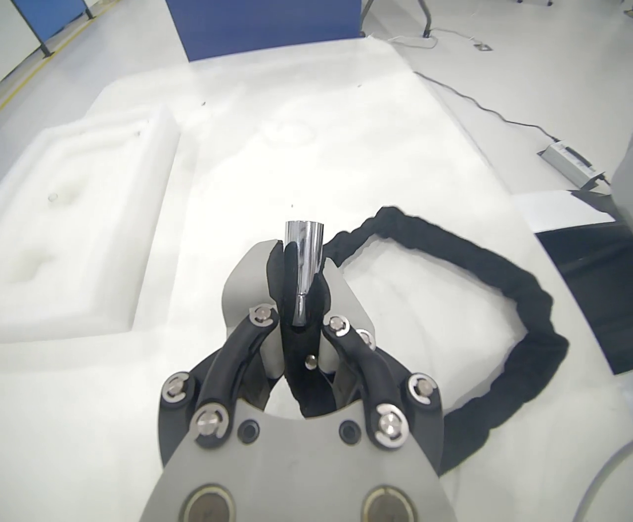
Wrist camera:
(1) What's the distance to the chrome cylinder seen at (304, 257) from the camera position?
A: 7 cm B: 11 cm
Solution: B
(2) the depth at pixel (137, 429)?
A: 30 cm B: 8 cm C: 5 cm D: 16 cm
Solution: D
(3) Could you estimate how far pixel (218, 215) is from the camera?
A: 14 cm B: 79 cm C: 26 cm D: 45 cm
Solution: C
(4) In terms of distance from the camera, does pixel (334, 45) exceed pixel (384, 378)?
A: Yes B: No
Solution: A
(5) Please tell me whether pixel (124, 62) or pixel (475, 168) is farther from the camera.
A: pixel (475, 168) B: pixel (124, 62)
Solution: B
